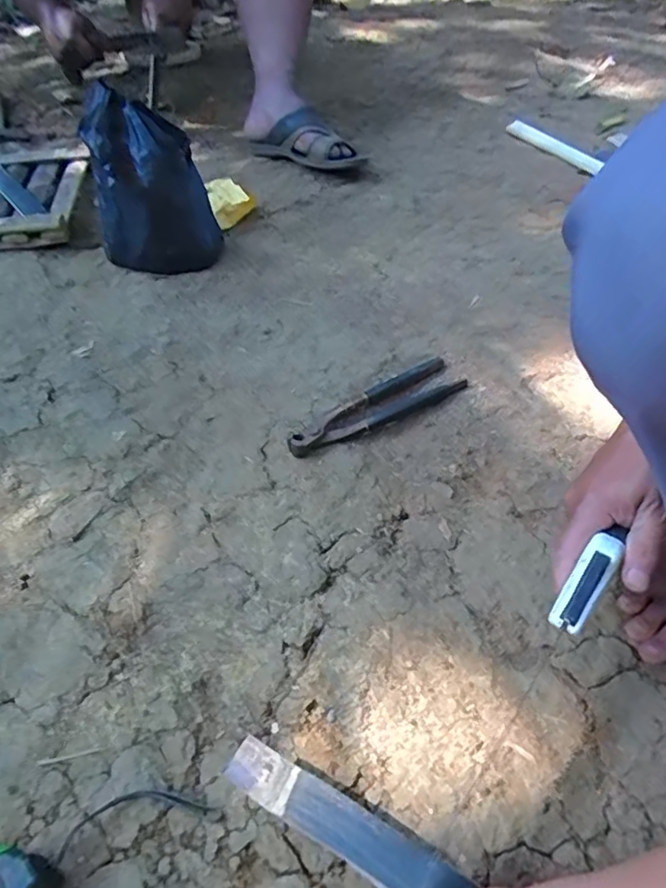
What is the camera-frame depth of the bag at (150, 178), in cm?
77.1
